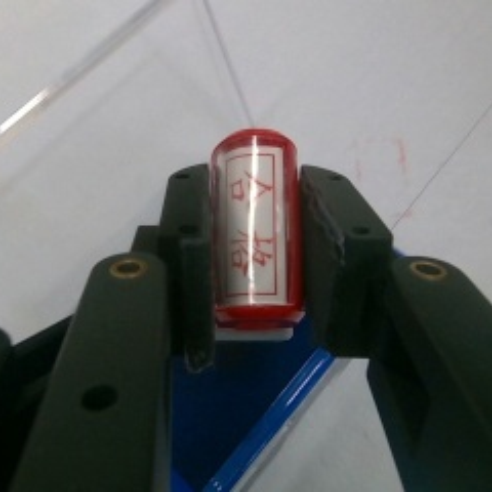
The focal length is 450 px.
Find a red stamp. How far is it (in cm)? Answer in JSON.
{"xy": [255, 230], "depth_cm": 10.4}
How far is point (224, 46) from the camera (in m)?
0.254
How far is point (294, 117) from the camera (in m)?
0.234
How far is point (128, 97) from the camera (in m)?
0.246
